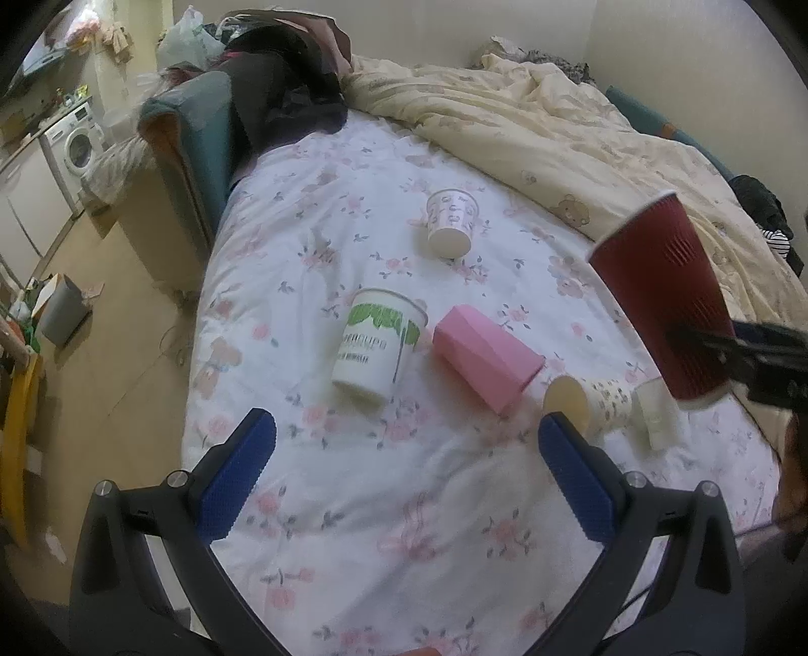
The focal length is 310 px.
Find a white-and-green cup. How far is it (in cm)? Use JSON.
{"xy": [375, 347], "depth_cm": 23.8}
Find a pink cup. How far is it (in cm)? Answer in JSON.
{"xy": [485, 358], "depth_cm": 25.2}
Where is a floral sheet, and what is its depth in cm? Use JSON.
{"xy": [353, 505], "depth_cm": 21.5}
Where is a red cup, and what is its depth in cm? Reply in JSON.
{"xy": [662, 297], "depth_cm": 13.2}
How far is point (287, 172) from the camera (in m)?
0.44
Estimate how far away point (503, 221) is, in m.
0.45
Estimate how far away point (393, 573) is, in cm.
18.2
